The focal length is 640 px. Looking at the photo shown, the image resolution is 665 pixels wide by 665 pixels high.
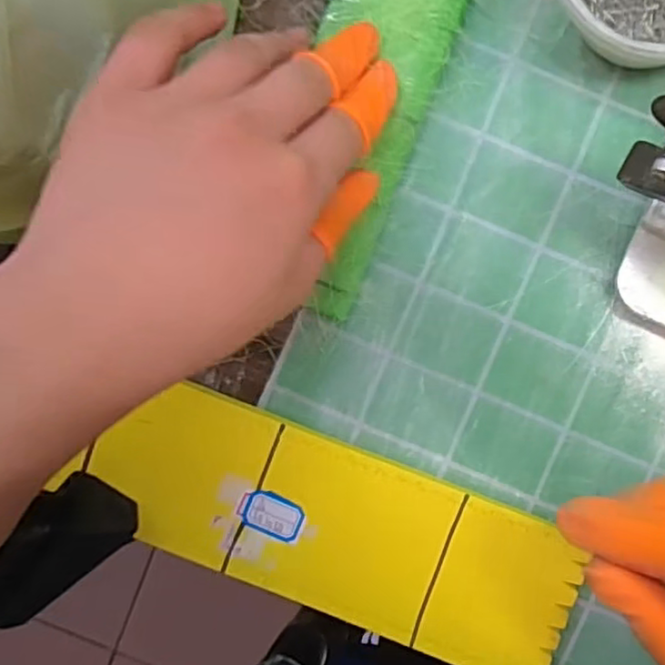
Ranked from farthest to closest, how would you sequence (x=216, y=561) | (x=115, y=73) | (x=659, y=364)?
1. (x=216, y=561)
2. (x=659, y=364)
3. (x=115, y=73)

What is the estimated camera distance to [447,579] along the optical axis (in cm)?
29.5

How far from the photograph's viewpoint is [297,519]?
0.316 m

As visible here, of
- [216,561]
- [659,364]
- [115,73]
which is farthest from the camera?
[216,561]

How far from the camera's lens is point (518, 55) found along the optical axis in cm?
30.6

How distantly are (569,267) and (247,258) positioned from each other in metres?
0.153

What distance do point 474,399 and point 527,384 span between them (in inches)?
1.08

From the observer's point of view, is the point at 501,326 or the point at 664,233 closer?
the point at 664,233

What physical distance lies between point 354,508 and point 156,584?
90.5cm

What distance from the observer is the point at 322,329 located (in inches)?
12.63

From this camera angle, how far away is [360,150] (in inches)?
10.84

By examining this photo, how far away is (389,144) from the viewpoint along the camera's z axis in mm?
306

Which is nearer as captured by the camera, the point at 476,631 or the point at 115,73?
the point at 115,73

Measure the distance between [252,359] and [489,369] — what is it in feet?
0.390

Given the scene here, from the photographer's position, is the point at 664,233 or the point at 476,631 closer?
the point at 664,233

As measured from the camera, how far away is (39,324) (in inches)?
9.12

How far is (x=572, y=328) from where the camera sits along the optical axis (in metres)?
0.296

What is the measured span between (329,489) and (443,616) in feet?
0.272

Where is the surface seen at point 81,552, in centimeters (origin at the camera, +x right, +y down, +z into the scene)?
(-10.2, 9.6, 29.8)

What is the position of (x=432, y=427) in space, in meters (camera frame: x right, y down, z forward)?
(0.051, 0.048, 0.312)

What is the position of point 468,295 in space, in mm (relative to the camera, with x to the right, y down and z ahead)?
(67, -18, 308)

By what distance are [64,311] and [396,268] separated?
0.482 feet

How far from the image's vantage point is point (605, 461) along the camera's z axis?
28.9cm
